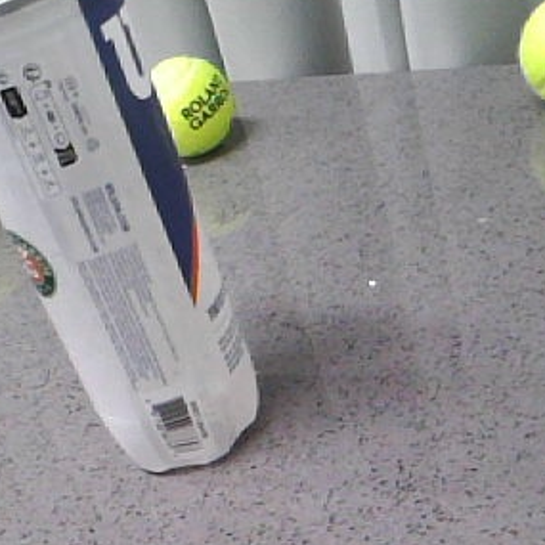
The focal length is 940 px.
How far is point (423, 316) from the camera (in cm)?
46.2
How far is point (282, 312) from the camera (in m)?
0.498
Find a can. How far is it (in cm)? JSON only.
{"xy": [37, 71], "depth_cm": 29.0}
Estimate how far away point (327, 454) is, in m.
0.404
